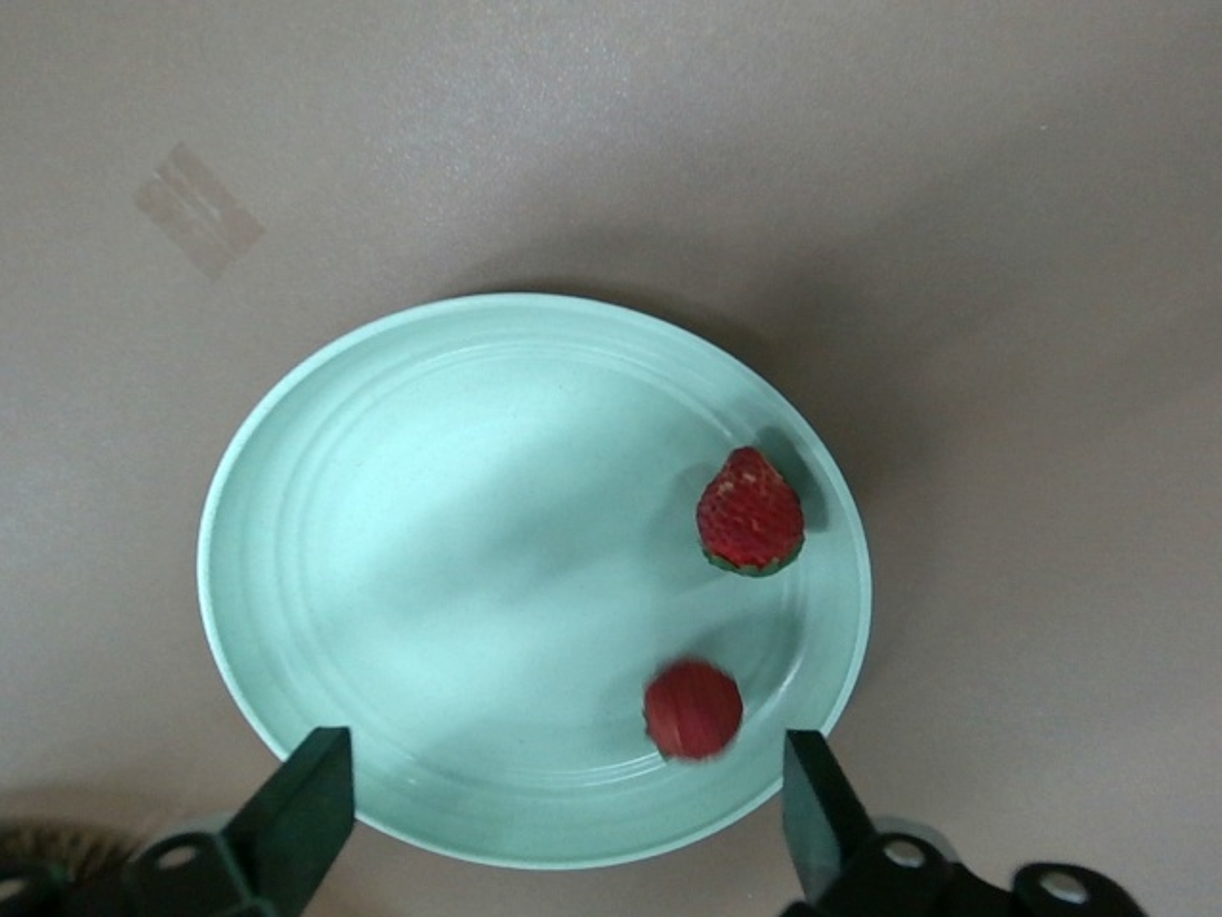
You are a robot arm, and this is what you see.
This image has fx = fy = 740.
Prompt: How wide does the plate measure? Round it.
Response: 19cm

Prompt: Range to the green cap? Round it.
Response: 21cm

